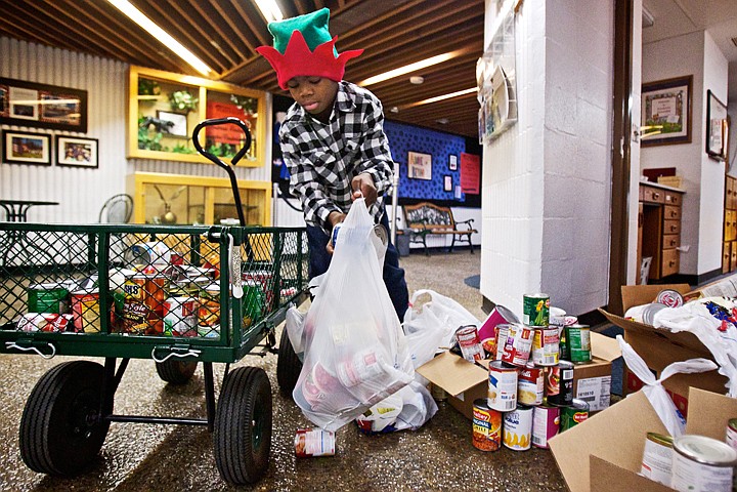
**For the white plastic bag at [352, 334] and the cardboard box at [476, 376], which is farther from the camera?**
cardboard box

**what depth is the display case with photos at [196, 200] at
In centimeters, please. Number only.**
486

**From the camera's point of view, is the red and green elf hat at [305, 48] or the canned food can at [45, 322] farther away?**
red and green elf hat

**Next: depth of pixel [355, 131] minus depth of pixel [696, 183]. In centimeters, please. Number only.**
-250

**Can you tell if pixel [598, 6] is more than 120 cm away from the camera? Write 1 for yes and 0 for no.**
1

